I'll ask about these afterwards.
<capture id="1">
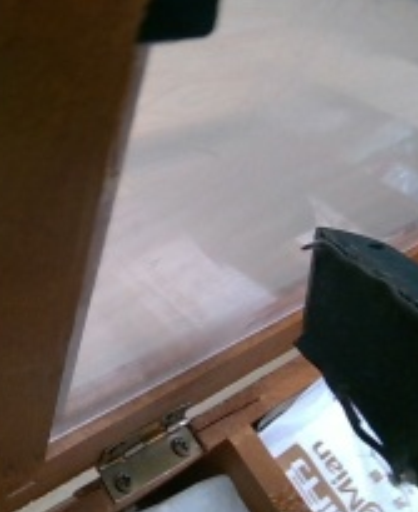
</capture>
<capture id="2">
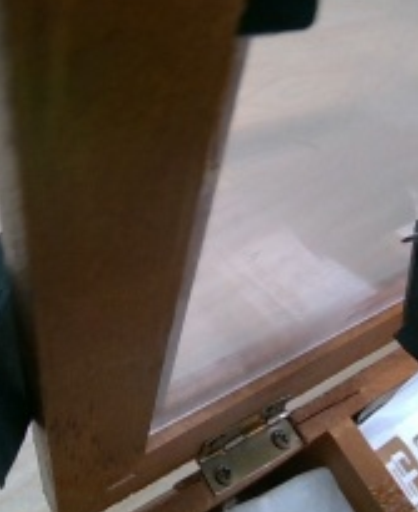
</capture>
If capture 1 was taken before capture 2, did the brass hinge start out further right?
no
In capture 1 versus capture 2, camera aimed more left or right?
right
